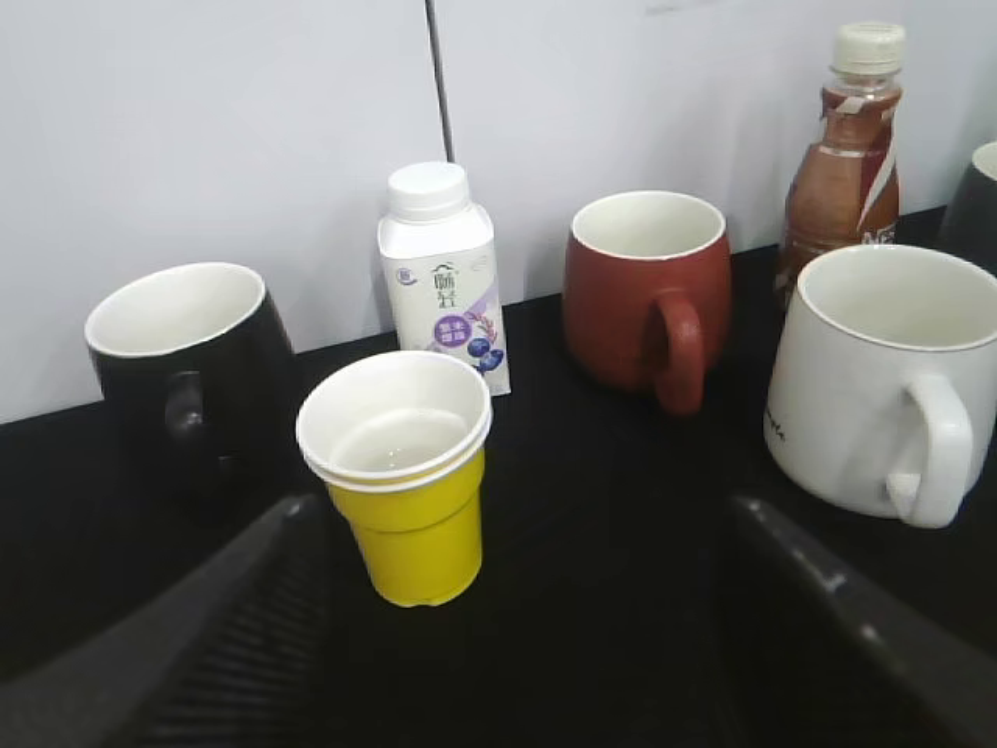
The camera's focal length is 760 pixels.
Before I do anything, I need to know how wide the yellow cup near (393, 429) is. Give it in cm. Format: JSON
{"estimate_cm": 5.7}
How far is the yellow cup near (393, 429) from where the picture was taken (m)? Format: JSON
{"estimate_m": 0.303}
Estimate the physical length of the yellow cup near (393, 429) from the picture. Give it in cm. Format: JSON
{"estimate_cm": 9.7}
